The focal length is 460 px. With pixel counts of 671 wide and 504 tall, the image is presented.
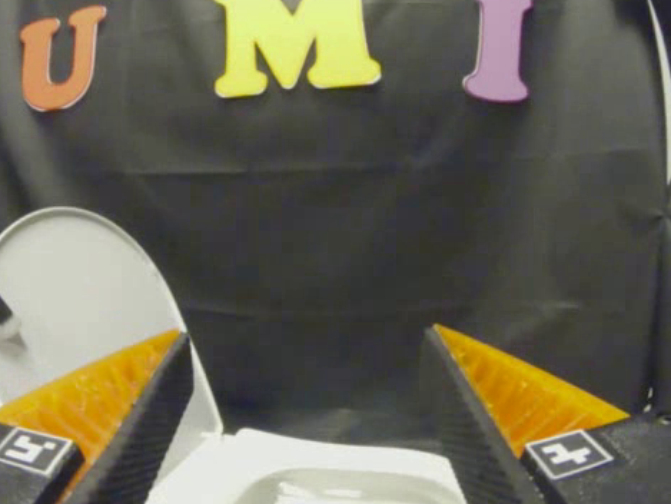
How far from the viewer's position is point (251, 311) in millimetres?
1153

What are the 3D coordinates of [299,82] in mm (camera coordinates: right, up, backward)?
(-80, 433, -967)

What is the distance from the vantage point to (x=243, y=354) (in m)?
1.195

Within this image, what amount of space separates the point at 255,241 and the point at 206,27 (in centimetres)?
61.2

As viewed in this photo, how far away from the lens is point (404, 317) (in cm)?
110.9

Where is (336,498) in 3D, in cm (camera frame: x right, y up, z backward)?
(0.7, -42.7, -58.4)

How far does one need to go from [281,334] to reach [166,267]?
13.96 inches

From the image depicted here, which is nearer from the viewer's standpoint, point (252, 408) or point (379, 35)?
point (379, 35)

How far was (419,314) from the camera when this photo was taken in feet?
3.617

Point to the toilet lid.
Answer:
[62, 301]

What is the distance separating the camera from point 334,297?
3.656 ft

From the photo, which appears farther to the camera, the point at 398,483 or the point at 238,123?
the point at 238,123

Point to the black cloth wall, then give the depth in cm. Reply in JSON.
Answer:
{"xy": [319, 236], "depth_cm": 107.3}

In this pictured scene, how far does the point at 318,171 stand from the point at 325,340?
0.484 metres

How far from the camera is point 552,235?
0.969m

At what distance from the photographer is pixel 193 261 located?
1134mm

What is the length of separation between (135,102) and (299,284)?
0.672m

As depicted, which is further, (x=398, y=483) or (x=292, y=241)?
(x=292, y=241)

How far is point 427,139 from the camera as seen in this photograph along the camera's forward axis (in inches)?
38.05
